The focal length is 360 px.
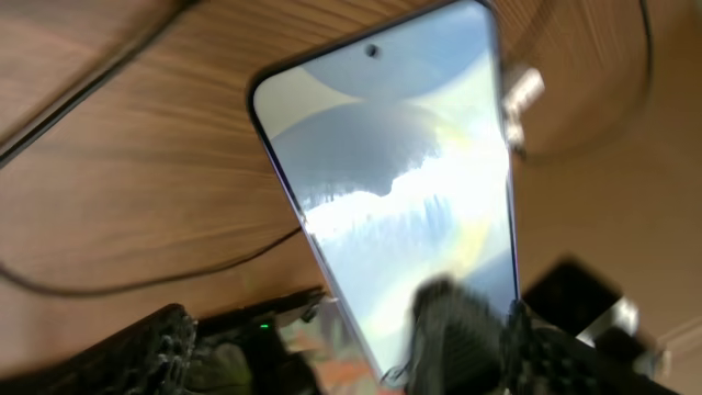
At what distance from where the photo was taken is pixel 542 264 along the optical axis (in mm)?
808

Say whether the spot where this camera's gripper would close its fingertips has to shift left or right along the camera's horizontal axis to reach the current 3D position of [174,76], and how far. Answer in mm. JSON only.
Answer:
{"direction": "left", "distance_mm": 105}

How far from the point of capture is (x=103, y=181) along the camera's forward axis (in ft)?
0.788

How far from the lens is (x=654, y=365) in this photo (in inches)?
6.56

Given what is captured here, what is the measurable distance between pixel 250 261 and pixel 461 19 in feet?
1.319

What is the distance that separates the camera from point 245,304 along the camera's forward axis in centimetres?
53.3

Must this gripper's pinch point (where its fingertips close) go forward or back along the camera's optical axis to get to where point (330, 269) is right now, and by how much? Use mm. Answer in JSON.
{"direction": "forward", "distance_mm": 25}

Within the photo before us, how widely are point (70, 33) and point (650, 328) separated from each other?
3.097ft

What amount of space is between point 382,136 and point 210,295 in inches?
16.53

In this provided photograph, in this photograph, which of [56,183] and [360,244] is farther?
[56,183]

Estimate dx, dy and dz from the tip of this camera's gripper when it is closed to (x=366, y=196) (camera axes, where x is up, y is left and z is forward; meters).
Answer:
(0.034, -0.006, 0.015)

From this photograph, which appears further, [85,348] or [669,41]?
[669,41]

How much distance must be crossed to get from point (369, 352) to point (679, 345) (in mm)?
820

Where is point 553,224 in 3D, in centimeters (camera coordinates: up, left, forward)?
(-5.8, -45.2, 79.4)

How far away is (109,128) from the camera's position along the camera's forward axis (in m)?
0.215

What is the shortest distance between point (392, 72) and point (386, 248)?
57 millimetres

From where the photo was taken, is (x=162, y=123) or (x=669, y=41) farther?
(x=669, y=41)

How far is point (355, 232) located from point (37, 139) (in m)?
0.200

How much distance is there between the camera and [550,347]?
78 millimetres

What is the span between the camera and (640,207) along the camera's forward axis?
69.4 centimetres

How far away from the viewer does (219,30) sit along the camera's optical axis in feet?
0.677

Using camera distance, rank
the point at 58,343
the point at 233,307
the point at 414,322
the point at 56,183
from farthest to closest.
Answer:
the point at 233,307
the point at 58,343
the point at 56,183
the point at 414,322

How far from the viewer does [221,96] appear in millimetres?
241

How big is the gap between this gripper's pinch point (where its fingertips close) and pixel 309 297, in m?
0.577

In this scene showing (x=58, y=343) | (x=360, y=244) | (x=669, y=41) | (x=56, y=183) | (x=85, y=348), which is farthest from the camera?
(x=669, y=41)

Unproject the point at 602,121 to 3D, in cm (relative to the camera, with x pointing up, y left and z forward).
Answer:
(16.1, -52.4, 73.7)

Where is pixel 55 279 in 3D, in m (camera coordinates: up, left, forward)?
(-0.065, 0.239, 0.284)
